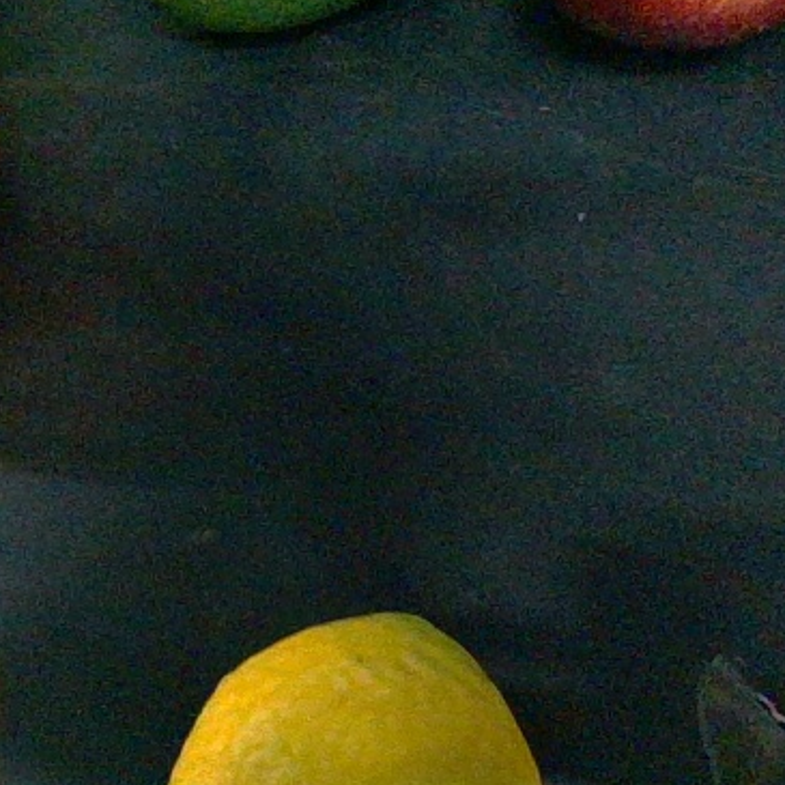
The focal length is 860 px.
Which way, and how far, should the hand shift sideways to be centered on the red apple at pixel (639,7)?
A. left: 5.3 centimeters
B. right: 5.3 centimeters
B.
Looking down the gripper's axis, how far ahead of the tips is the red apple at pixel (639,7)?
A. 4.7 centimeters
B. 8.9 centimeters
B.
